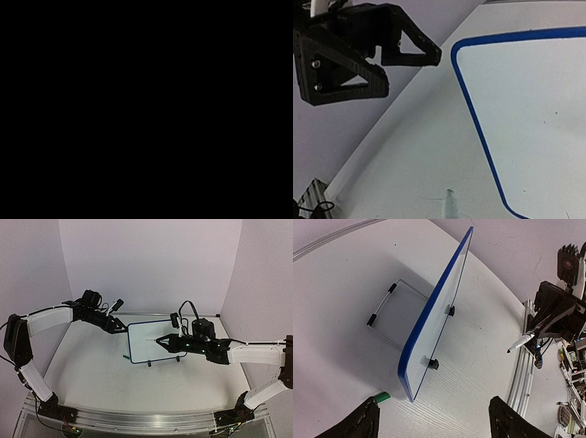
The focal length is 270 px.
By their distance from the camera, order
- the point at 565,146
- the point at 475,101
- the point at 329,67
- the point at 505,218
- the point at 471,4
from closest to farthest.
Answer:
the point at 565,146 → the point at 329,67 → the point at 475,101 → the point at 505,218 → the point at 471,4

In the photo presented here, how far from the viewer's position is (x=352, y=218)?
51.3 centimetres

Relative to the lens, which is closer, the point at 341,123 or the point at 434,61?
the point at 434,61

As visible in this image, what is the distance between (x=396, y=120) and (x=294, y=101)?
0.853 ft

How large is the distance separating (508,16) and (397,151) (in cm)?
42.2

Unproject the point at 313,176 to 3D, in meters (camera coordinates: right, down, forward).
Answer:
(-0.344, 0.176, 0.664)

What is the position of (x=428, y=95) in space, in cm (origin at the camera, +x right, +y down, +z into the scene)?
(-2.6, -3.4, 62.5)

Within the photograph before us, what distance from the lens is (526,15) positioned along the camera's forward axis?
587 mm

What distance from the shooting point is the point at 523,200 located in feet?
0.864

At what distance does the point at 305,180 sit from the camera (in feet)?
2.144

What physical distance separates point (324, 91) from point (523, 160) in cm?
18.2

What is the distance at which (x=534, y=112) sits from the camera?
0.191 meters

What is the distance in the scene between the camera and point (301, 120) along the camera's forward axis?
2.021 feet

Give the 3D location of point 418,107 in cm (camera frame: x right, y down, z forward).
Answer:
(-4.7, -0.5, 61.5)

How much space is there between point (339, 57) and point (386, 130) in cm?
46.6

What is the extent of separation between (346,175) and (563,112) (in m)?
0.585

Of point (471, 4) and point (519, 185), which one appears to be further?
point (471, 4)

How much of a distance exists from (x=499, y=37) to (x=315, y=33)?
0.449ft

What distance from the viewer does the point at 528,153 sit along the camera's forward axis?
0.220 meters

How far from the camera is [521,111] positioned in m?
0.199

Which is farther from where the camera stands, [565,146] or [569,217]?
[569,217]

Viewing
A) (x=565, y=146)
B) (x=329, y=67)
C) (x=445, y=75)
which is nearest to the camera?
(x=565, y=146)

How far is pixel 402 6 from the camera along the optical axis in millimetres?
687
